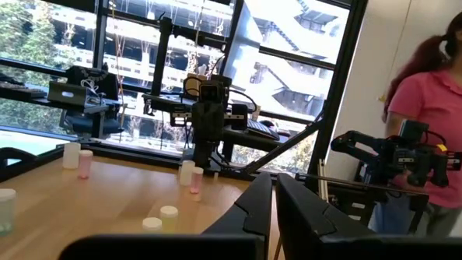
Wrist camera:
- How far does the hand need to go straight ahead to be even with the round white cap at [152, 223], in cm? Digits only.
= 20
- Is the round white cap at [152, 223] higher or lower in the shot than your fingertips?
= lower
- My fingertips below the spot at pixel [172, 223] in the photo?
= no
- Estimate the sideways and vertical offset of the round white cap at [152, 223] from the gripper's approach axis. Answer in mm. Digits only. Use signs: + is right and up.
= [-152, -176]
